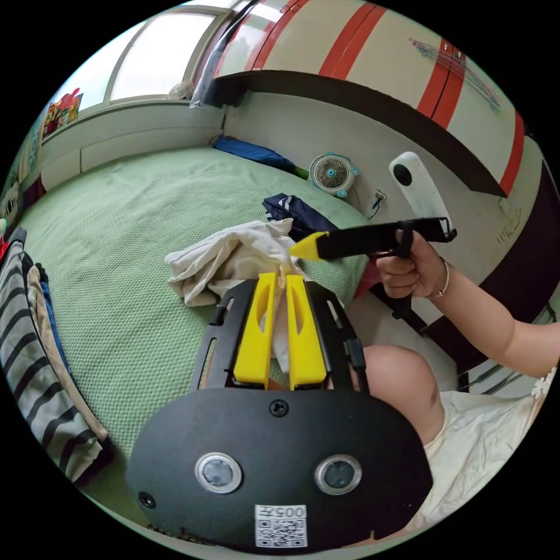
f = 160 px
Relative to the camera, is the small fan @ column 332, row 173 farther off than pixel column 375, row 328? No
